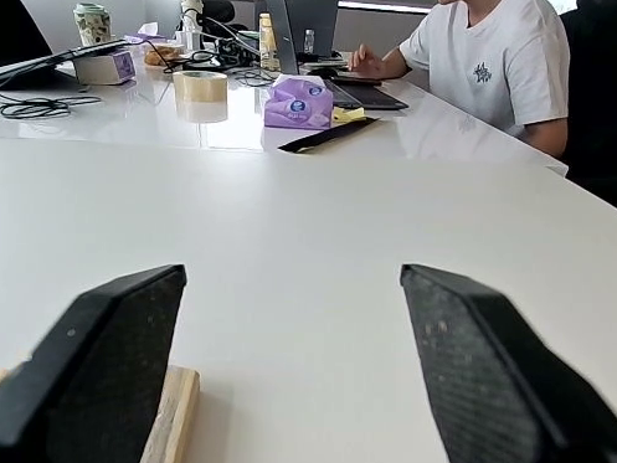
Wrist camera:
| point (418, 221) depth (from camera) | 35.3 cm |
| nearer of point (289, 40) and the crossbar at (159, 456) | The crossbar at (159, 456) |
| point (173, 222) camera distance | 33.0 cm |
